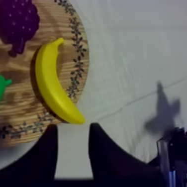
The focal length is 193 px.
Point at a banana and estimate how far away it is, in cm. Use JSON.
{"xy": [53, 82], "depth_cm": 31.1}
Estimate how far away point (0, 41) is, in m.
0.311
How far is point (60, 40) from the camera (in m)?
0.347
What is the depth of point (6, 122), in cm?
30.5
